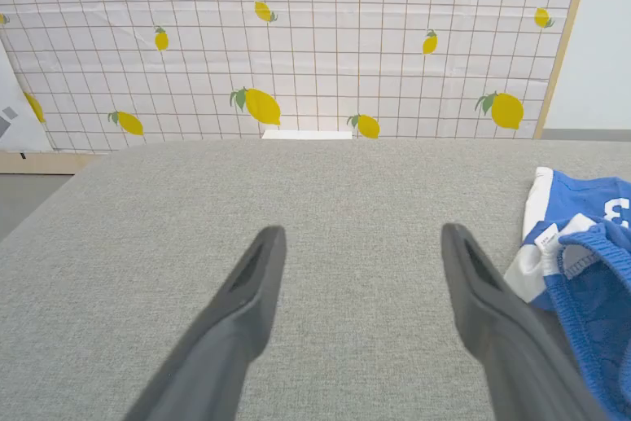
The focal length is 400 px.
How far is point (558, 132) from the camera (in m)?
1.171
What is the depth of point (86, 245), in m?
0.315
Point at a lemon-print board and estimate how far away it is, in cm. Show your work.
Position in the image: (220, 32)
Edge pixels: (3, 41), (560, 41)
Span in the image = 560 - 3 = 557 px
Actual span ≈ 122.5 cm
Distance = focal length · actual span / span in the image = 400 · 122.5 / 557 = 88.0 cm
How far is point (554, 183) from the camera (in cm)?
34.1
